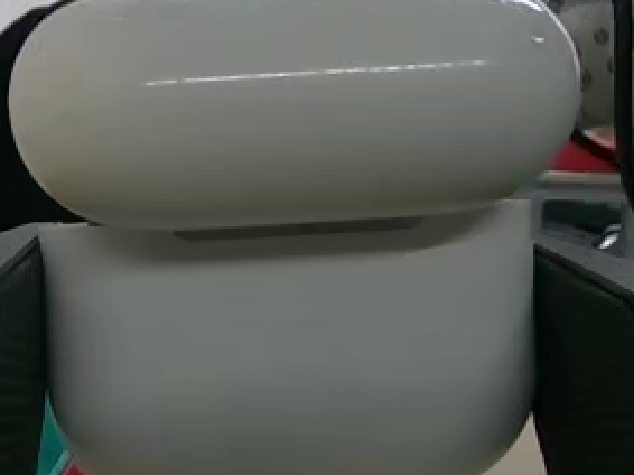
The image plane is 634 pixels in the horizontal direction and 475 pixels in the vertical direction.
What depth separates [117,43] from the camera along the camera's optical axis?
8.0 centimetres

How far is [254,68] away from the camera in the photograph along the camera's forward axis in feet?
0.261

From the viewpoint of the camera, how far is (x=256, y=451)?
0.089 m

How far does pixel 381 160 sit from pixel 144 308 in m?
0.028

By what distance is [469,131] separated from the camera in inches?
3.21

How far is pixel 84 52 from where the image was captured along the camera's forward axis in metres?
0.080

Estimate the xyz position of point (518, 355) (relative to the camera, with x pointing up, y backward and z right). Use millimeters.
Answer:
(-12, -92, 20)

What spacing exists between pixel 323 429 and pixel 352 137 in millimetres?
29

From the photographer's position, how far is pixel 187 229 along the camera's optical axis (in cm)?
8.6

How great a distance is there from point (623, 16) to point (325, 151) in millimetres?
256

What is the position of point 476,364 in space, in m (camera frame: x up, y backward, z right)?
(-0.012, -0.089, 0.015)

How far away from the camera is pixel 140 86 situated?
7.8cm

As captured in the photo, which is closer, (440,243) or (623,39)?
(440,243)

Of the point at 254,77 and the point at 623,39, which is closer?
the point at 254,77

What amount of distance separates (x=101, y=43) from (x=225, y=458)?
43mm

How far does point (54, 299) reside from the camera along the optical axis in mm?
89

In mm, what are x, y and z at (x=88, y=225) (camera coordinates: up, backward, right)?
(1, -91, -24)

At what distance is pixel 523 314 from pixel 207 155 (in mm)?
37

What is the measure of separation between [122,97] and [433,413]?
4.3 cm

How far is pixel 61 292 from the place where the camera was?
0.089m

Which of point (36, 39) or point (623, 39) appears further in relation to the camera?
point (623, 39)
